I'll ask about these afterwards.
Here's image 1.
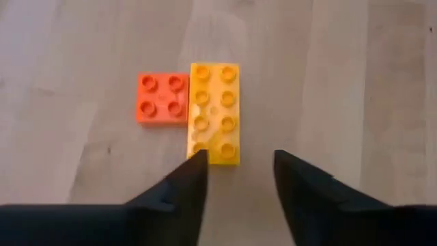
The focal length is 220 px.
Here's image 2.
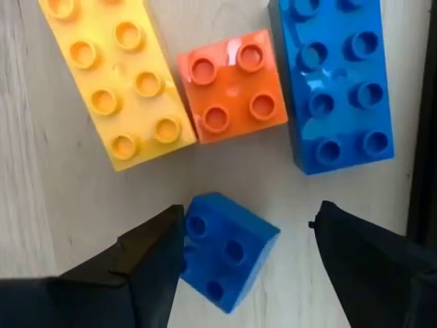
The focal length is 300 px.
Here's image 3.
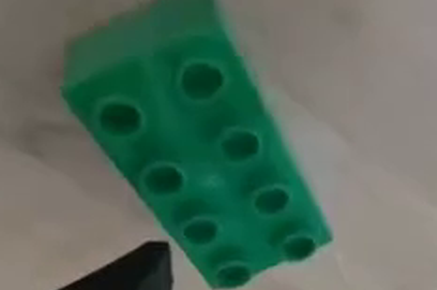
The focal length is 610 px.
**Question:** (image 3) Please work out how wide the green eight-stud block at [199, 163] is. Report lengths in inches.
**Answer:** 1.1 inches

